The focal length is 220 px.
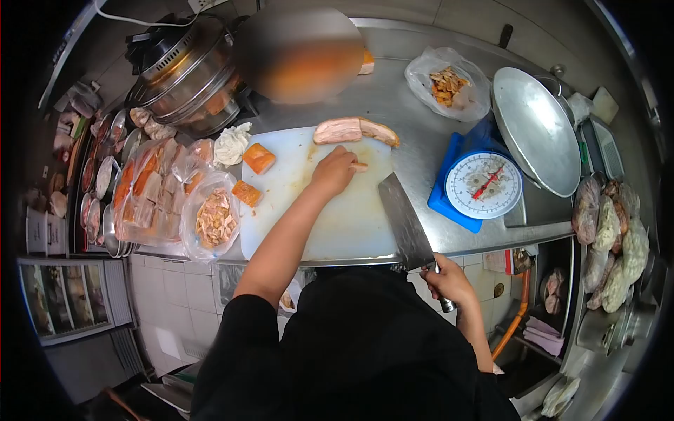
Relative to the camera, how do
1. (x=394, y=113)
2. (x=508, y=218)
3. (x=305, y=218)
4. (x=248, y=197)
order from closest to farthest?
(x=305, y=218) → (x=248, y=197) → (x=394, y=113) → (x=508, y=218)

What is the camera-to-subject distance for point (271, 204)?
51.4 cm

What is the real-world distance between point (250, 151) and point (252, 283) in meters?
0.326

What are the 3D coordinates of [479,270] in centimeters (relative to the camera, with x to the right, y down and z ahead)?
(110.5, 47.5, 148.5)

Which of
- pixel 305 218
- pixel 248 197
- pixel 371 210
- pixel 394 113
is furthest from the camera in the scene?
pixel 394 113

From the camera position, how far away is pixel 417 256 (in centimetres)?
44.0

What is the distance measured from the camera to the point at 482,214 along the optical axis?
49.5 cm

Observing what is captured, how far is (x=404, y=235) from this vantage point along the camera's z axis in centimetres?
46.5

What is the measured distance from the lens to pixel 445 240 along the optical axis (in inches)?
21.15

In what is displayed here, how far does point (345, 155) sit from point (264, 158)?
7.77 inches

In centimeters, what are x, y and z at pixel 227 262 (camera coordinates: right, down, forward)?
(-33.1, 13.8, 52.9)

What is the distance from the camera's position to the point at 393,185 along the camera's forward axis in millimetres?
468

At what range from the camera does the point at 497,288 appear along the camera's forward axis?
141.5cm

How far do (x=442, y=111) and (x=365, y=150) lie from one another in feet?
0.900

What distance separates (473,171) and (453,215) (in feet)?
0.487

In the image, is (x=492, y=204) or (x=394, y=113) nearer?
(x=492, y=204)

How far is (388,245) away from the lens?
0.505 meters

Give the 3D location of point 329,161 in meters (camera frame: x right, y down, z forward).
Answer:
(-0.034, -0.109, 0.443)

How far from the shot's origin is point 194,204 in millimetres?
478

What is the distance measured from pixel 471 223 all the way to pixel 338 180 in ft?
1.300

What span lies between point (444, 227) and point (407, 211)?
173 mm
